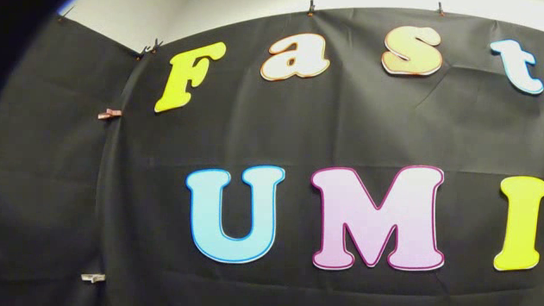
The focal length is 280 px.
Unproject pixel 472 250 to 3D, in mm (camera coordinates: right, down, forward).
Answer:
(359, 198, 389)

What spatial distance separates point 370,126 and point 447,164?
0.178 meters

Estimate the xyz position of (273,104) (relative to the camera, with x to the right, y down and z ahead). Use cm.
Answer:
(-0.2, -12.8, 65.8)

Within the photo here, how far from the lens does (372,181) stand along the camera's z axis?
50.6 centimetres

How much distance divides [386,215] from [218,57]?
0.687 meters

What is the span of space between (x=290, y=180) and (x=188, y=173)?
0.281 metres

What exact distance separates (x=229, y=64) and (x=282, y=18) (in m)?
0.215

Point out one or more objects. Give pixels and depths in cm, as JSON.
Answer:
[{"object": "booth wall", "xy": [381, 128], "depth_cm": 53.2}]

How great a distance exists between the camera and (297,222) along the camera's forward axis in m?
0.548

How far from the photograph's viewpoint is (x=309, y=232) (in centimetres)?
53.2

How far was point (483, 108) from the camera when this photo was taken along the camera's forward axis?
18.58 inches

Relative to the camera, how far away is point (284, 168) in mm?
595

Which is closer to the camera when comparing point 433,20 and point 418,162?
point 418,162

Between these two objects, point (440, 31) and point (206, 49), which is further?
point (206, 49)

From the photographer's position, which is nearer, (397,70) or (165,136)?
(397,70)

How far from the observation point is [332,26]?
68.5 centimetres

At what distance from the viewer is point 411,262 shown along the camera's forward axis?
0.429 meters

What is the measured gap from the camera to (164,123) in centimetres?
79.6
